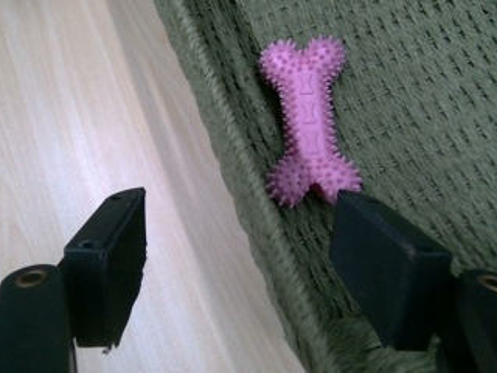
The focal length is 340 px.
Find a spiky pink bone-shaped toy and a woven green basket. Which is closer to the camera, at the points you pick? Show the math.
Spiky pink bone-shaped toy: pixel (308, 117), depth ≈ 21.8 cm
Woven green basket: pixel (435, 94), depth ≈ 24.0 cm
Compare the depths: 21.8 < 24.0
Answer: spiky pink bone-shaped toy
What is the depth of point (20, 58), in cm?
29.8
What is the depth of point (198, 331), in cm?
23.2
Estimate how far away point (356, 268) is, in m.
0.088
